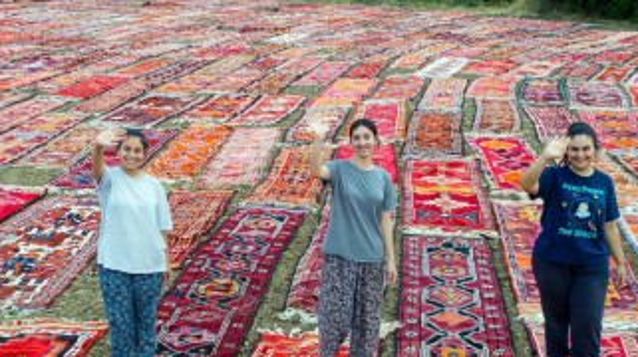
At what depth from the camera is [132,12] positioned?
69.7 feet

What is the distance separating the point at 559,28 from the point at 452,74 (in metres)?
6.19

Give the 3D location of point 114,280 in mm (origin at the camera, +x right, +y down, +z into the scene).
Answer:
(-944, 473, 3650)

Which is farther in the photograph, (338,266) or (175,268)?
(175,268)

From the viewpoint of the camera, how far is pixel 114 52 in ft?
47.8

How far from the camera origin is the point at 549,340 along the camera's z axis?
382cm

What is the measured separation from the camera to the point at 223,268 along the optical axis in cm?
536

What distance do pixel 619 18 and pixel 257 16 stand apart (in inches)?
339

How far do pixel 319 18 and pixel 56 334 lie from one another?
625 inches

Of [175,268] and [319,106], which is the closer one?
[175,268]

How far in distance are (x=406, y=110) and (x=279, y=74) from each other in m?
3.09

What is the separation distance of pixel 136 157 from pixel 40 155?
4.85 m

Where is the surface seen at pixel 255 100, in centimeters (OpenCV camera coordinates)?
(-85, -103, 1078)

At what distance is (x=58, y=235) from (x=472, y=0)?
61.5 ft

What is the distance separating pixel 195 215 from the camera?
20.9 ft

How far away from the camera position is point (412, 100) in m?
10.8

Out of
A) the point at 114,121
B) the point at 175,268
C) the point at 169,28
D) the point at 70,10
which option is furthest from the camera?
the point at 70,10

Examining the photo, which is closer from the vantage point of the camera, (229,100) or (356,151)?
(356,151)

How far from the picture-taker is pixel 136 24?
18.7 metres

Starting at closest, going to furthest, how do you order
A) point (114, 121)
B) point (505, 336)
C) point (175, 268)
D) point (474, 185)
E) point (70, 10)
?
point (505, 336) < point (175, 268) < point (474, 185) < point (114, 121) < point (70, 10)

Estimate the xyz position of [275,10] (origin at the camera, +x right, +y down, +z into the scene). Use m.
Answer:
(-1.16, -4.40, 21.59)

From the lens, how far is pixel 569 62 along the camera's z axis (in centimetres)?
1337

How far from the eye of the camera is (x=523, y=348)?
4.36 metres
